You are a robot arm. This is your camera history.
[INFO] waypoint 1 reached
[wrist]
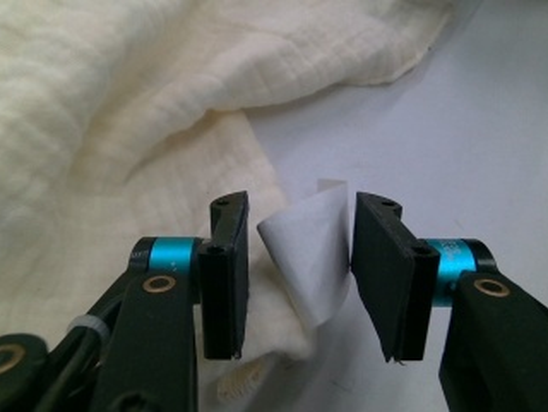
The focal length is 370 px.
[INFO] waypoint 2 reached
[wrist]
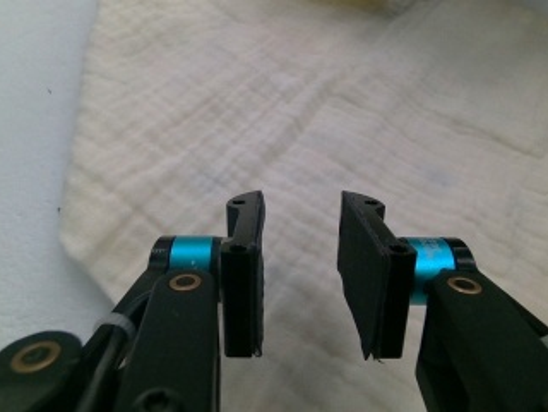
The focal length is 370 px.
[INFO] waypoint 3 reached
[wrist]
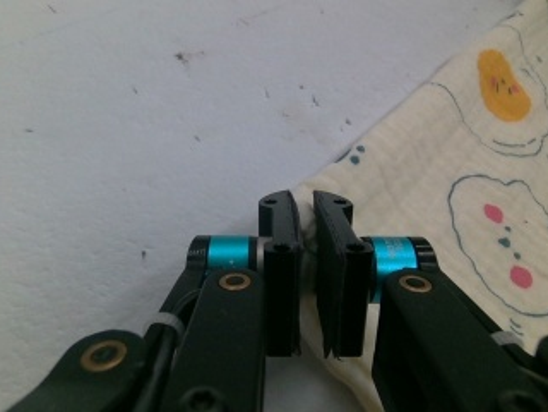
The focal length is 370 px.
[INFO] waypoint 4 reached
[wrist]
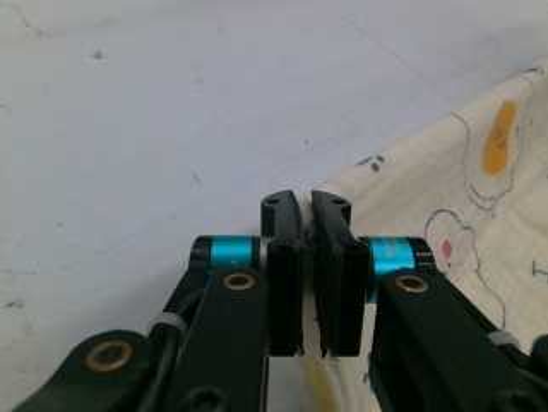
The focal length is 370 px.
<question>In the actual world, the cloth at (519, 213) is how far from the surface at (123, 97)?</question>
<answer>23 cm.</answer>
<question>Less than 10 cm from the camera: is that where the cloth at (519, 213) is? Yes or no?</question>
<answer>No.</answer>
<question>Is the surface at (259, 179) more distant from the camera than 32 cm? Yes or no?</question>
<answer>No.</answer>
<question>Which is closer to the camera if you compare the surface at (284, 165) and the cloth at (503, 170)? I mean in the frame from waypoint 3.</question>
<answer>The surface at (284, 165).</answer>
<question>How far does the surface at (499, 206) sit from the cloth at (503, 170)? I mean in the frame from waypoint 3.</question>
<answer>2 cm.</answer>
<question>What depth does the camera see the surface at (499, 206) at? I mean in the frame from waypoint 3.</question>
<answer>15 cm.</answer>
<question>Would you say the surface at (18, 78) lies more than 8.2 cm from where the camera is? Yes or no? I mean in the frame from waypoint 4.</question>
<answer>Yes.</answer>
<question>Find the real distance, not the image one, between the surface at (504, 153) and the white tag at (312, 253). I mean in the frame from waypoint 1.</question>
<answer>12 cm.</answer>
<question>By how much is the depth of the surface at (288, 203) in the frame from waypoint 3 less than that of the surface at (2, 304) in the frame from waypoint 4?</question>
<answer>3 cm.</answer>
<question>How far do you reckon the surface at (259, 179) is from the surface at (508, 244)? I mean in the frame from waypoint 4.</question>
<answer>13 cm.</answer>
